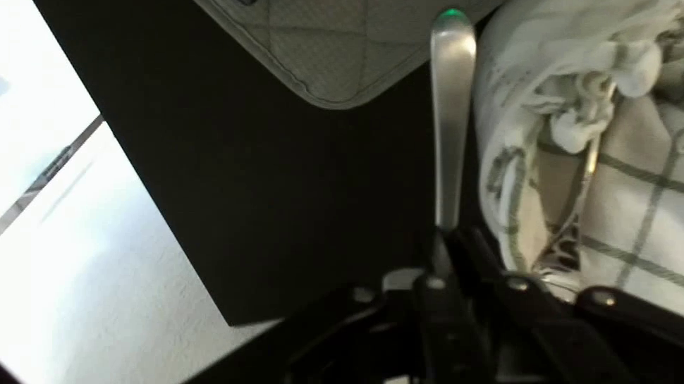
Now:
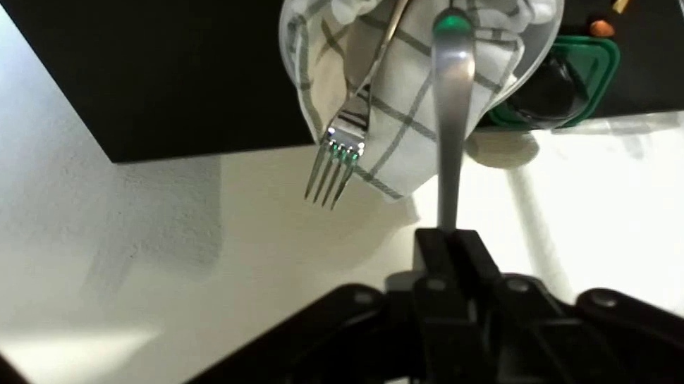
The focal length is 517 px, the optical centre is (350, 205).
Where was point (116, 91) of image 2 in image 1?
[243, 251]
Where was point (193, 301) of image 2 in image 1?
out of view
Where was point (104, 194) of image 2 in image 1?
hidden
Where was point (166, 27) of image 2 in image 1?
[301, 180]
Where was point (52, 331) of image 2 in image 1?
out of view
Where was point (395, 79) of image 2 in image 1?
[608, 211]
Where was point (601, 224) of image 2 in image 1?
out of view
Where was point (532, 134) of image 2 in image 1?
out of view
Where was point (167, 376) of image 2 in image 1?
out of view
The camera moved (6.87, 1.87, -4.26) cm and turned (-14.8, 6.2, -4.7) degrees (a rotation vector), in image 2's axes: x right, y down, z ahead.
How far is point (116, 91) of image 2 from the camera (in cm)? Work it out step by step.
Same point in image 1: (243, 251)
Lens distortion: small
With the camera's turn undone = (243, 251) rotated by (14.8, -6.2, 4.7) degrees = (183, 104)
Parallax in x = 183 - 116 = 67 px
Pixels from centre = 183 - 350 = -167 px
Depth = (focal length × move right - pixels from centre × move ahead) / parallax = (517 × 6.87 - (-167) × (-4.26)) / 67 = (3551.79 - 711.42) / 67 = 2840.37 / 67 = 42.4 cm
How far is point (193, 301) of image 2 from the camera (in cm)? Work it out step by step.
Same point in image 1: out of view, so can't triangulate
Estimated depth ≈ 40.1 cm
